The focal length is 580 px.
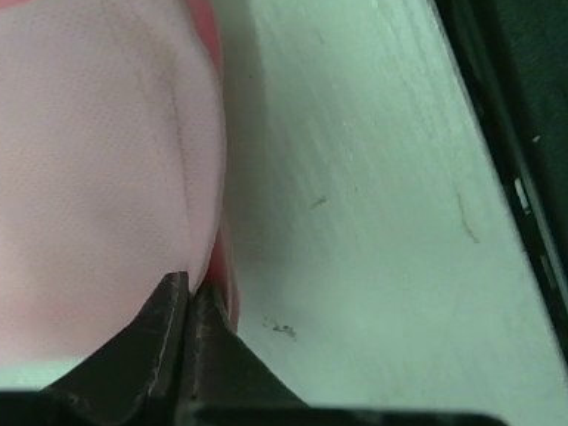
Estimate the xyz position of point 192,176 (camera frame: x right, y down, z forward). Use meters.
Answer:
(-0.024, -0.009, 0.148)

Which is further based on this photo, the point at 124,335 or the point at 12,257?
the point at 12,257

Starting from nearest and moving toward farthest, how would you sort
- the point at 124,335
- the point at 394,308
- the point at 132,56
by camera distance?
1. the point at 124,335
2. the point at 132,56
3. the point at 394,308

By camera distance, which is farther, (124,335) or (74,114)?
(74,114)

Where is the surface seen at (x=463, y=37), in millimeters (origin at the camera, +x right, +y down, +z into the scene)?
(40, -40, 138)

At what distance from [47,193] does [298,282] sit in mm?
73

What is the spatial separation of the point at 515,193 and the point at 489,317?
3.4 centimetres

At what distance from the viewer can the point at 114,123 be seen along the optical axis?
5.71 inches

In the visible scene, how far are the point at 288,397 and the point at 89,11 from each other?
10.4 cm

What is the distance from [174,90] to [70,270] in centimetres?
6.1

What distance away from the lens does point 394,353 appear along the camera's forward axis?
0.17m

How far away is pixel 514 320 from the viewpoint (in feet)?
0.52

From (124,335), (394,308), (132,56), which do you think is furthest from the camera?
(394,308)

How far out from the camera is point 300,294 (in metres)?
0.16

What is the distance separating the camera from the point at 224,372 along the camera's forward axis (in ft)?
0.28

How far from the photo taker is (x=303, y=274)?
6.27 inches

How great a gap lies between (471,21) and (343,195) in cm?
4.9

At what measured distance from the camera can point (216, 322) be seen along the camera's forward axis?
0.11m

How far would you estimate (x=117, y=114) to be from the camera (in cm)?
14.4

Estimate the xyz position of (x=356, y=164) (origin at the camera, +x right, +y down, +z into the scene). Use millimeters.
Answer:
(18, -12, 149)

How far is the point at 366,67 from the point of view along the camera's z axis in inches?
5.55

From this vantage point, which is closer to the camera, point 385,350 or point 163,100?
point 163,100

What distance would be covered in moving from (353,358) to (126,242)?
72 millimetres
